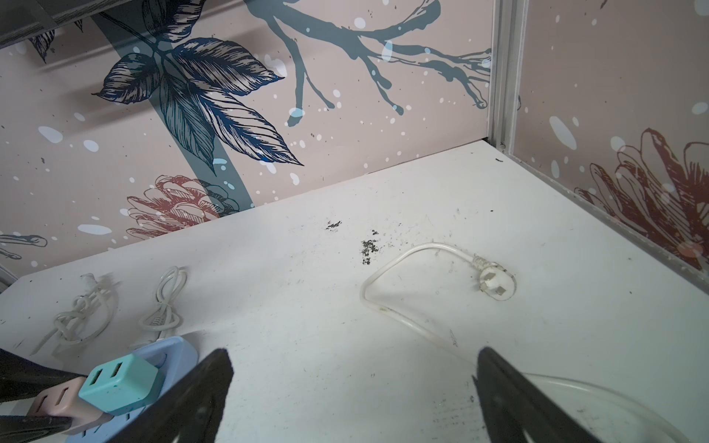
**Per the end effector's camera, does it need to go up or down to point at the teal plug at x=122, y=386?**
down

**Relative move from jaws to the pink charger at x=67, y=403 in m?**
left: 0.237, down: 0.136, forward: 0.060

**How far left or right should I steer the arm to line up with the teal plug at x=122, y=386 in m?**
left: 0.198

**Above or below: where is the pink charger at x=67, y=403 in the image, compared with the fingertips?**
below

